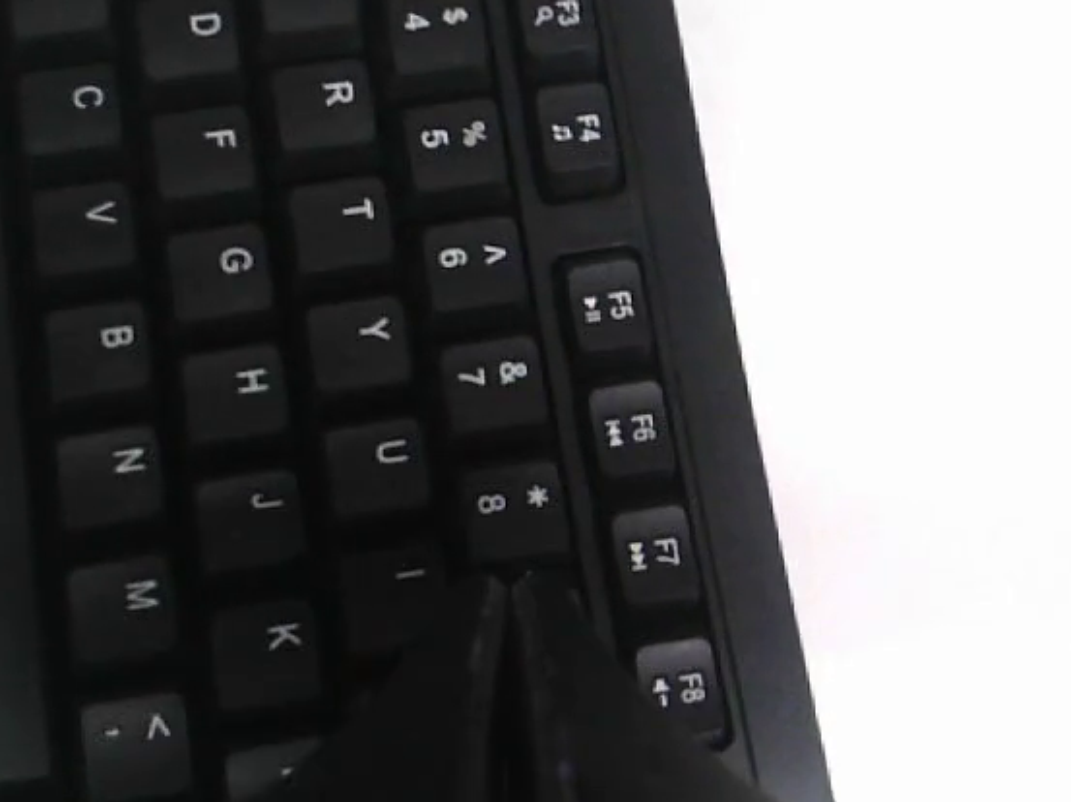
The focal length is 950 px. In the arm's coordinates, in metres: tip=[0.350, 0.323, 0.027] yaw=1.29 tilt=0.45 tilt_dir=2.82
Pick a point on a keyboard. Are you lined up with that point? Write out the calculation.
Keyboard: pixel (295, 314)
Spot straight below the gripper: (501, 677)
Offset right in the image ~ -0.031 m
Offset up in the image ~ 0.051 m
Image right, in the arm's axes = (cos(yaw), sin(yaw)) = (cos(1.29), sin(1.29)) = (0.277, 0.961)
Image up, in the arm's axes = (-sin(yaw), cos(yaw)) = (-0.961, 0.277)
Move = offset right * image right + offset up * image up = -0.031 * (0.277, 0.961) + 0.051 * (-0.961, 0.277) = (-0.058, -0.016) m
Target = tip + move = (0.350, 0.323) + (-0.058, -0.016) = (0.292, 0.307) m
Distance to move = sqrt((-0.058)**2 + (-0.016)**2) = 0.060 m
Lined up (within 0.02 m)? 0.060 >= 0.02, so no
